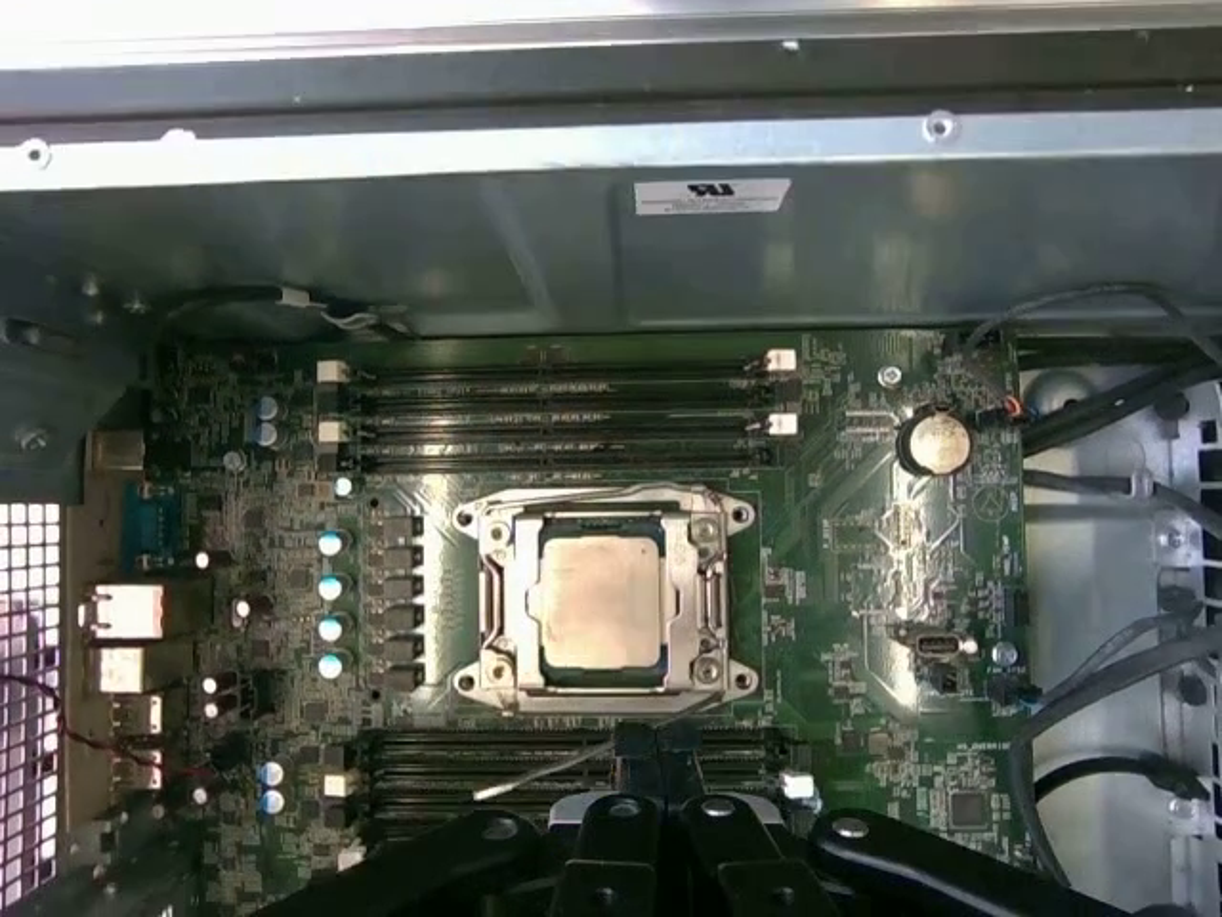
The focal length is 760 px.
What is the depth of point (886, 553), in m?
0.26
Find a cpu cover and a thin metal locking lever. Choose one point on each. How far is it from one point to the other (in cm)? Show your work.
Cpu cover: at (711, 575), depth: about 25.1 cm
Thin metal locking lever: at (495, 789), depth: about 25.3 cm
Difference across the image: about 10.2 cm
Depth difference = 25.3 - 25.1 = 0.2 cm
Total distance = sqrt(difference across the image^2 + depth difference^2) = sqrt(10.2^2 + 0.2^2) = 10.2 cm
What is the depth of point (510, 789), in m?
0.25
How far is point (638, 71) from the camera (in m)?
0.11
